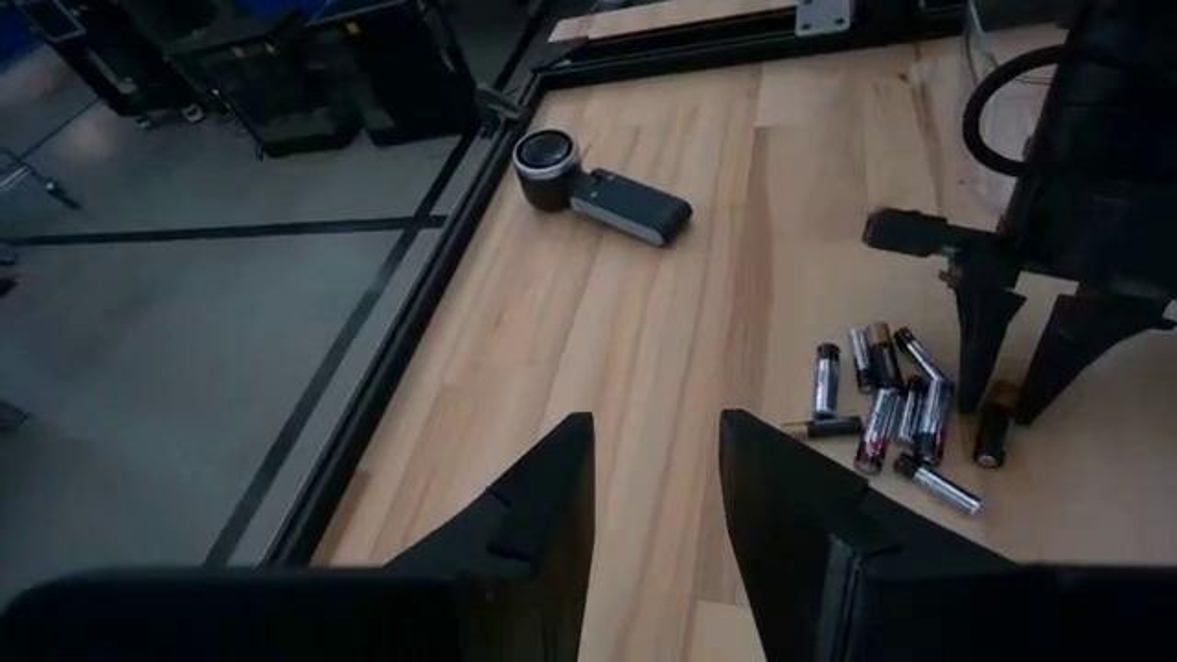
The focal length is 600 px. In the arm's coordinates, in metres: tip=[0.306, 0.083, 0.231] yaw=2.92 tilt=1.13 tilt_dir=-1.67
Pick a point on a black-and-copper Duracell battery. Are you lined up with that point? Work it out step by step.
Black-and-copper Duracell battery: at (995, 420)
Going straight down, the gripper lands: below the image
Gap right in the image ≈ 0.156 m
Gap up in the image ≈ 0.124 m
Image right, in the arm's axes = (cos(yaw), sin(yaw)) = (cos(2.92), sin(2.92)) = (-0.976, 0.220)
Image up, in the arm's axes = (-sin(yaw), cos(yaw)) = (-0.220, -0.976)
Move = gap right × image right + gap up × image up = 0.156 × (-0.976, 0.220) + 0.124 × (-0.220, -0.976) = (-0.180, -0.087) m
Goal = tip + move = (0.306, 0.083) + (-0.180, -0.087) = (0.126, -0.004) m
Distance to move = √((-0.180)² + (-0.087)²) = 0.200 m
Lined up (within 0.02 m)? 0.200 ≥ 0.02, so no
